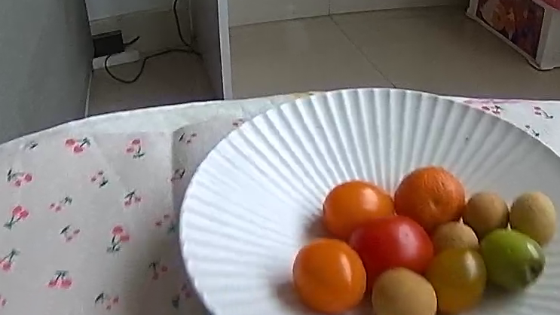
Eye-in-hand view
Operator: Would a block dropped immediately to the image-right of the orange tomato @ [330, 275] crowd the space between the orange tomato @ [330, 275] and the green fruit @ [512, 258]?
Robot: Yes
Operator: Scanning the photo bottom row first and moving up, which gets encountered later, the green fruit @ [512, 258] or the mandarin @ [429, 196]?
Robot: The mandarin
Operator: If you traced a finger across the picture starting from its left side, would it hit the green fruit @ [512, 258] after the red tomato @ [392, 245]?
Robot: Yes
